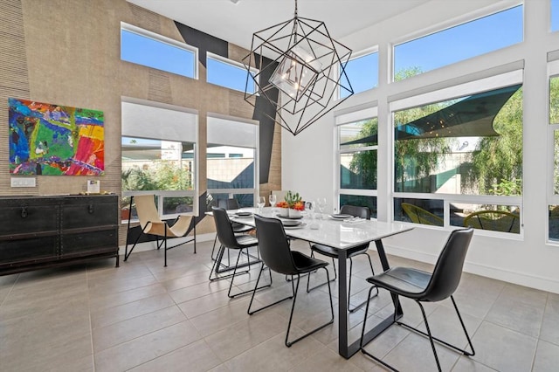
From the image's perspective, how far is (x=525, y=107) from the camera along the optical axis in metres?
3.08

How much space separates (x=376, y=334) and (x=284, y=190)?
171 inches

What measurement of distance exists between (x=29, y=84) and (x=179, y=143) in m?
2.07

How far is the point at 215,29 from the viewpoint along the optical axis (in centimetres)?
488

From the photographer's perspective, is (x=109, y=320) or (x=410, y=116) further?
(x=410, y=116)

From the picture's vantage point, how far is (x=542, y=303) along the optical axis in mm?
2588

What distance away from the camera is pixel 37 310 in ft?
7.88

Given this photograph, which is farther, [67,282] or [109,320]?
[67,282]

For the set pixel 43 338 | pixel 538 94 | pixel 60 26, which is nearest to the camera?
pixel 43 338

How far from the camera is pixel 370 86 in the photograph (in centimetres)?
470

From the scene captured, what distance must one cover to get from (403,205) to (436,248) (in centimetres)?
82

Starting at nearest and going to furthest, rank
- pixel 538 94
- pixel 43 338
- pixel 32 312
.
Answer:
pixel 43 338, pixel 32 312, pixel 538 94

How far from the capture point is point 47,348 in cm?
187

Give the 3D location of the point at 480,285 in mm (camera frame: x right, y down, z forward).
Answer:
(2368, 1166, 3047)

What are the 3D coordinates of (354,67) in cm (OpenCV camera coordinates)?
(146, -232, 508)

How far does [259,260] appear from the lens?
386 cm

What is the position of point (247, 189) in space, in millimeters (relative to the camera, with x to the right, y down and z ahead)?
(-716, 88, 5816)

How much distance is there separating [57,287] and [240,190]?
3.42 metres

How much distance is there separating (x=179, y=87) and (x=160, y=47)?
2.44ft

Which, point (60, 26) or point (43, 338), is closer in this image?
point (43, 338)

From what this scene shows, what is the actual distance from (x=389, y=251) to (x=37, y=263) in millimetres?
4888

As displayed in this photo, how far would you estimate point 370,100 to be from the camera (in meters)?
4.60

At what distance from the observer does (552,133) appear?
2.94 meters
